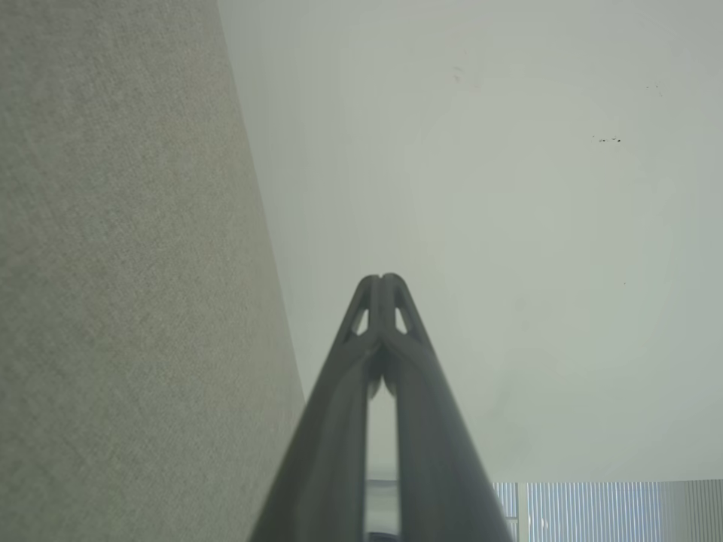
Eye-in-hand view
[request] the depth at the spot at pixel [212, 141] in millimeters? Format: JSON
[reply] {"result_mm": 274}
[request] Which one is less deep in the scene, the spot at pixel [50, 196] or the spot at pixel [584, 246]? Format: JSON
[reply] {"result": "spot at pixel [50, 196]"}
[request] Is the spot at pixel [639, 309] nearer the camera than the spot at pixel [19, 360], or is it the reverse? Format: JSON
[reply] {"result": "spot at pixel [19, 360]"}
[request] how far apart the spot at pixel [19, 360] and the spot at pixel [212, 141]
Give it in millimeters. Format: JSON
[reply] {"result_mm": 183}
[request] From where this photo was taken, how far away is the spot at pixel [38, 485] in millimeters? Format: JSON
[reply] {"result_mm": 155}
